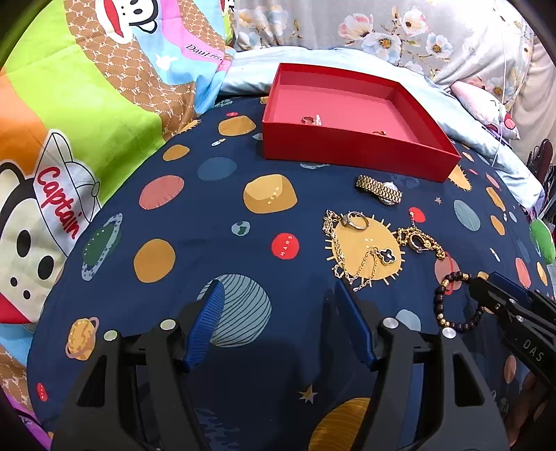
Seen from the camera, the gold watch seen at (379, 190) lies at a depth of 185 millimeters.
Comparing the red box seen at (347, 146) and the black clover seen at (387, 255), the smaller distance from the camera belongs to the black clover.
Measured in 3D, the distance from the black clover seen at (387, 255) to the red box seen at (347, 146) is 115 millimeters.
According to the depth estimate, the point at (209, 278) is 132 millimeters from the camera.
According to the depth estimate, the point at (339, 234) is 162 millimeters from the camera.
